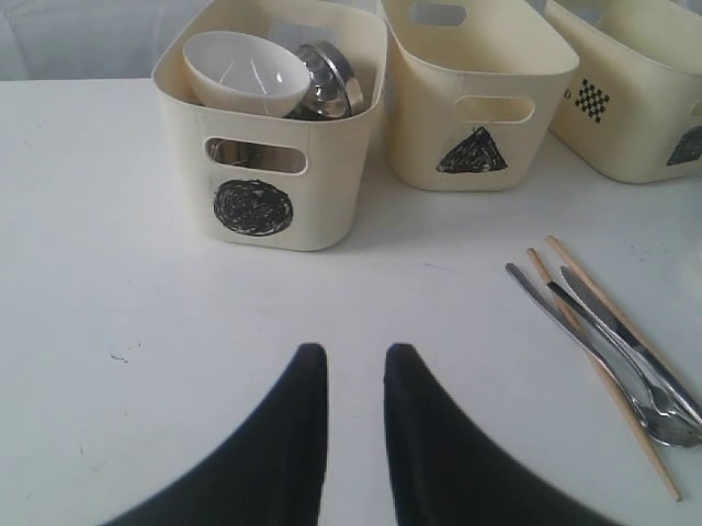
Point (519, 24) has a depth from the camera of 0.63 m.
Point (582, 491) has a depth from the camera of 0.34 m.
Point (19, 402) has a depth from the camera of 0.35 m.
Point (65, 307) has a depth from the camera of 0.42 m.
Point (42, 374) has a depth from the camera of 0.37 m.
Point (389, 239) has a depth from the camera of 0.52 m.
